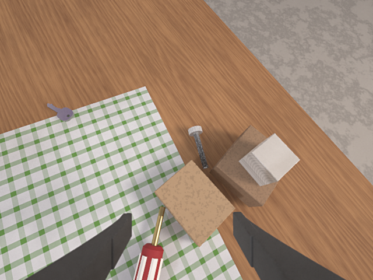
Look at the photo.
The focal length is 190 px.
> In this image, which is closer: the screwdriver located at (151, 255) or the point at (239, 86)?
screwdriver located at (151, 255)
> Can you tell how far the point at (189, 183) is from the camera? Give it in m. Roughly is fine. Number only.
0.21
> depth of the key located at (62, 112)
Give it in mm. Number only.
252
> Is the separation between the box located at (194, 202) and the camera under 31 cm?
yep
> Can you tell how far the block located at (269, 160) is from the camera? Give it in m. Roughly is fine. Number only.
0.18
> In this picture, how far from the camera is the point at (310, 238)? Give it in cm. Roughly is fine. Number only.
23
